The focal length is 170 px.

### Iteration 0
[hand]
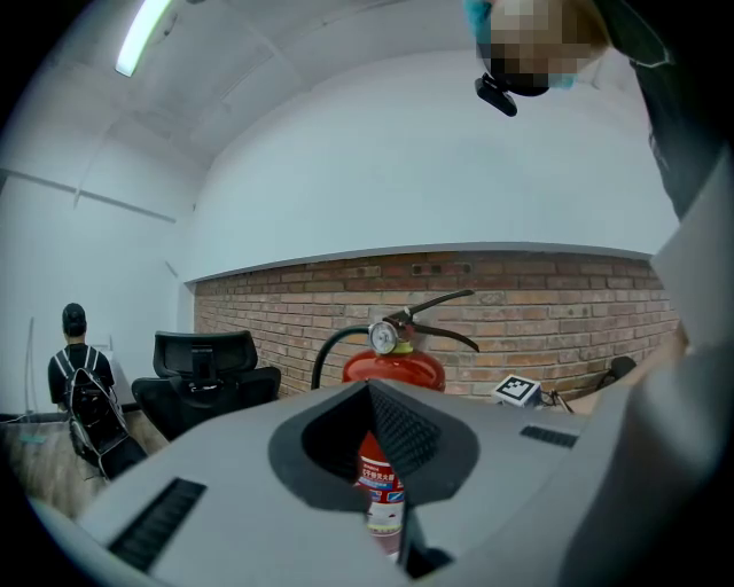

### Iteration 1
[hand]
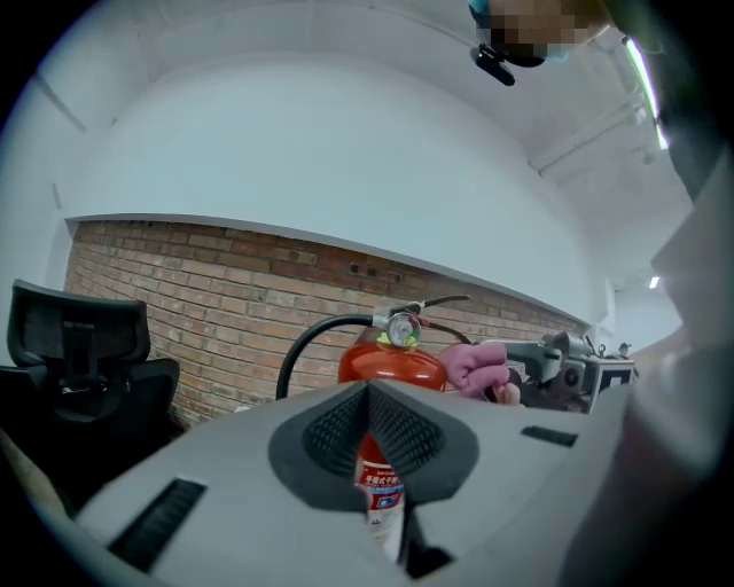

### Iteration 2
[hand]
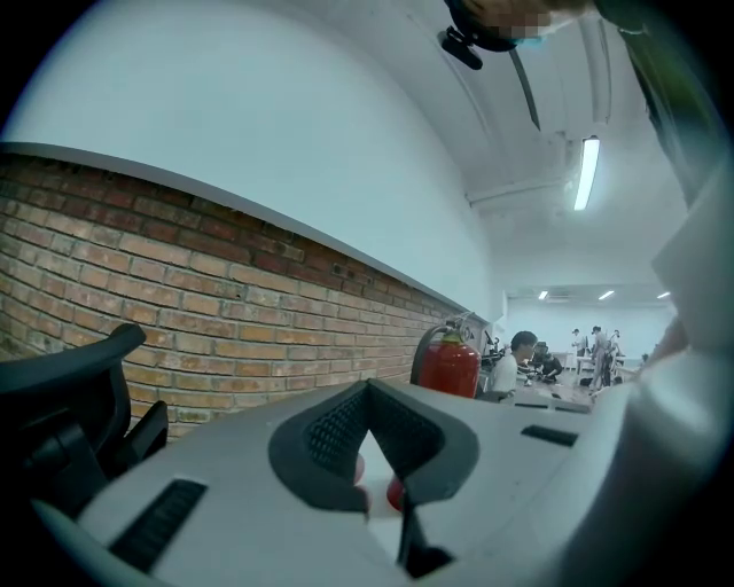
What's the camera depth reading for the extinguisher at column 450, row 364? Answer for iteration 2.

Relative to the camera, the extinguisher at column 450, row 364 sits at a depth of 28.2 centimeters.

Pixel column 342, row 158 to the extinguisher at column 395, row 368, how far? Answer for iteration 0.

Pixel column 342, row 158 and the extinguisher at column 395, row 368 sit about 90.4 centimeters from each other.

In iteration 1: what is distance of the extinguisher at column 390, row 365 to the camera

The extinguisher at column 390, row 365 sits 16.2 centimeters from the camera.

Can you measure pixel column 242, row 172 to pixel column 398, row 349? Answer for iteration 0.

The actual distance between pixel column 242, row 172 and pixel column 398, row 349 is close to 172.7 centimeters.

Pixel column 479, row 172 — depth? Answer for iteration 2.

The estimated depth of pixel column 479, row 172 from the camera is 177.5 centimeters.

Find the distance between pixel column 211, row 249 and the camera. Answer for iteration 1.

The estimated depth of pixel column 211, row 249 from the camera is 56.8 centimeters.

